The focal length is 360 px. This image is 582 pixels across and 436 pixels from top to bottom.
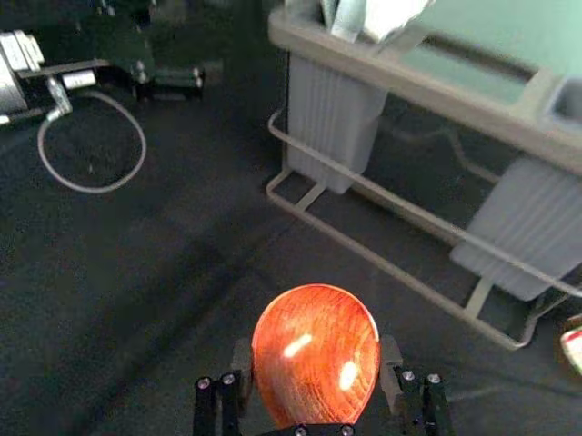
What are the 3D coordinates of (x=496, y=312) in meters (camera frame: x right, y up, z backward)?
(0.162, -0.073, -0.279)

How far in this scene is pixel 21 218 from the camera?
31.8 cm

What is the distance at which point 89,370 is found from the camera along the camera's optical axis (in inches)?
9.76

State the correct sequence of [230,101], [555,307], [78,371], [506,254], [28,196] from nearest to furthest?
[506,254] < [78,371] < [555,307] < [28,196] < [230,101]

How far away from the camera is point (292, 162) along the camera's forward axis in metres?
0.30

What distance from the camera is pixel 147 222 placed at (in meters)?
0.32

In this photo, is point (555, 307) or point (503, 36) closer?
point (555, 307)

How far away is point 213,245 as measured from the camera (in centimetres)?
30.7

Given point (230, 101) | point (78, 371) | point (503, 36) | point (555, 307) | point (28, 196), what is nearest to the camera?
point (78, 371)

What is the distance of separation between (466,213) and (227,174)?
23.5 cm

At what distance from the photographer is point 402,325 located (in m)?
0.27

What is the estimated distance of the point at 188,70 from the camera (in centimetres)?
28.4

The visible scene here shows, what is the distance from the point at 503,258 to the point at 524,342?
3.39 inches

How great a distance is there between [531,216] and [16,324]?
0.35m

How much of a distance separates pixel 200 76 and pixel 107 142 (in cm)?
15.6

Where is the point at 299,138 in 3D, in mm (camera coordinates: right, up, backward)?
(7, 62, -278)

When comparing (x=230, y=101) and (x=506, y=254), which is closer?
(x=506, y=254)

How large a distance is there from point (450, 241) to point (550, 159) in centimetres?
15.8

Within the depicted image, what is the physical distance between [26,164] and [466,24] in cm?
72.9

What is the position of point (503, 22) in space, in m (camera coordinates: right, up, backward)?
(0.371, 0.343, -0.618)

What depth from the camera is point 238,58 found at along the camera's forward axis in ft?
1.61

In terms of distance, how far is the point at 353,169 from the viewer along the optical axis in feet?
0.90

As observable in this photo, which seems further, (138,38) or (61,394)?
(138,38)
